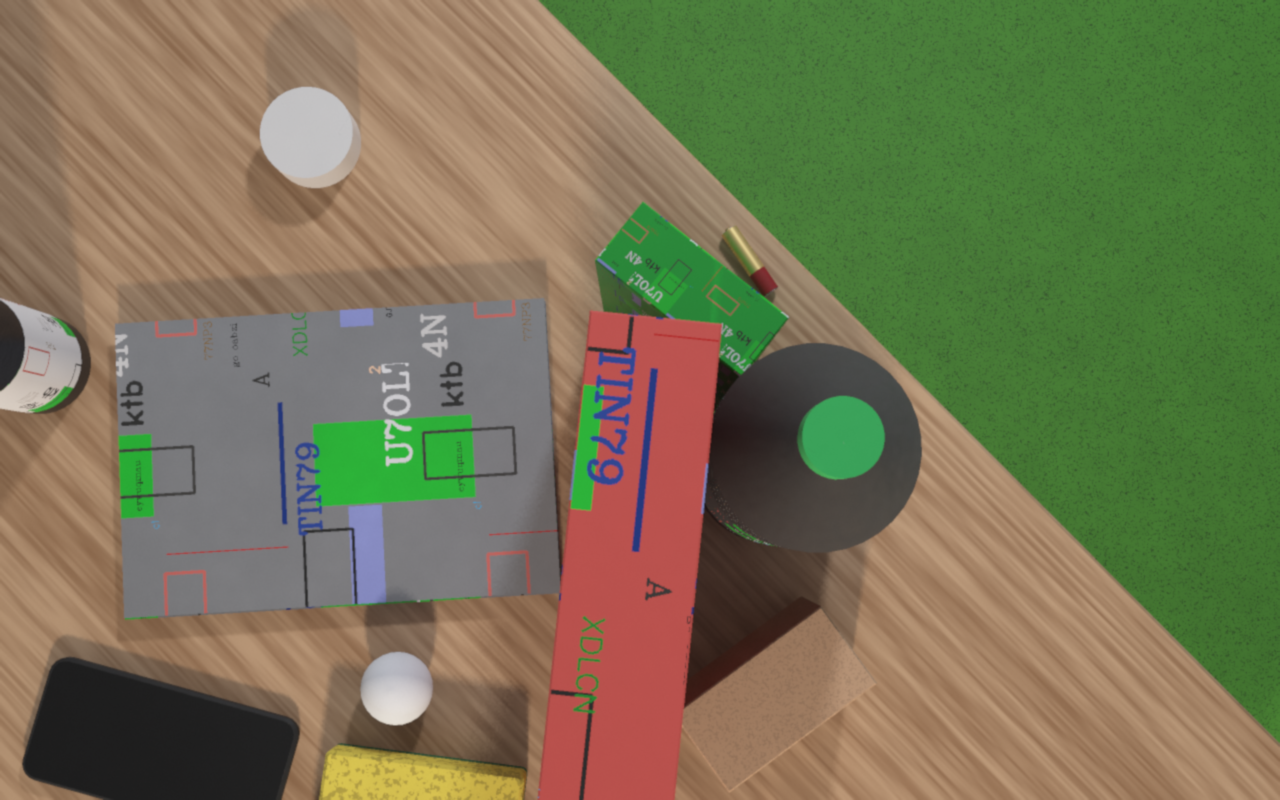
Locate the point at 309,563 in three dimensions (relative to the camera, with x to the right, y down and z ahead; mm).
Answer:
(-187, 93, 819)

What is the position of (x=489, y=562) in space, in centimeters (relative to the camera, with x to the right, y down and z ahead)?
(-8.5, 9.2, 81.9)

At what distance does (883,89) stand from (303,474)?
1.038 m

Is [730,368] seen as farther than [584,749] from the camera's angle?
Yes

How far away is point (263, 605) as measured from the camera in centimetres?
81.7

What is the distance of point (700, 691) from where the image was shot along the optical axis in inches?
29.34

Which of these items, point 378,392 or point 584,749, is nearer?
point 584,749

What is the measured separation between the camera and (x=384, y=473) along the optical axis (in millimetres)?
823

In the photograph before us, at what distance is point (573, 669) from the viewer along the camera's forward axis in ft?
1.788

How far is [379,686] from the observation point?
0.788m

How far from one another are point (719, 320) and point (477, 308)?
0.682 feet

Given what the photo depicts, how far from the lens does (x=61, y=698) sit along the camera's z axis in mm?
817

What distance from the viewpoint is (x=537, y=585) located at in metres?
0.818

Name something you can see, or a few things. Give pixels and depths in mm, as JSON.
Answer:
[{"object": "phone", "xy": [153, 739], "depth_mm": 815}]

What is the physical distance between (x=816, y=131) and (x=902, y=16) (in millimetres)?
168

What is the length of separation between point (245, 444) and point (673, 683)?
376 millimetres

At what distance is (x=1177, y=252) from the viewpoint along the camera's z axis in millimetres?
1643

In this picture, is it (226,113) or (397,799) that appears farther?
(226,113)
